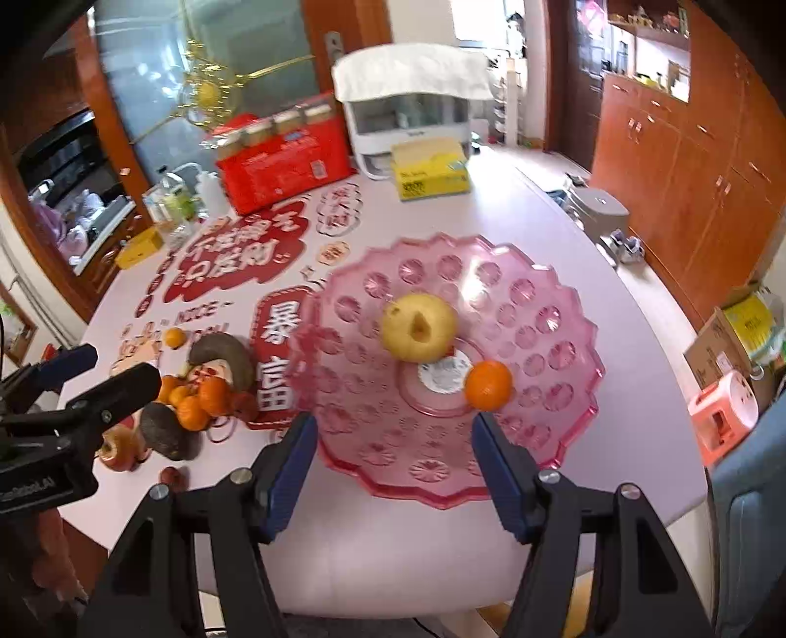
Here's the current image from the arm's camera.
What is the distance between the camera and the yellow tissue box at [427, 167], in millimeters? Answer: 476mm.
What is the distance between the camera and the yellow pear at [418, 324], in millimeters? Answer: 270mm.
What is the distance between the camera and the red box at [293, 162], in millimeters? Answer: 541mm.
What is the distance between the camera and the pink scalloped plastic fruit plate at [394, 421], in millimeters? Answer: 257mm.
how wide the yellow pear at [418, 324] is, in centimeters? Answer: 6.9cm.
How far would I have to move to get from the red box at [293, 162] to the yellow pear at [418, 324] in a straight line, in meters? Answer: 0.514m.
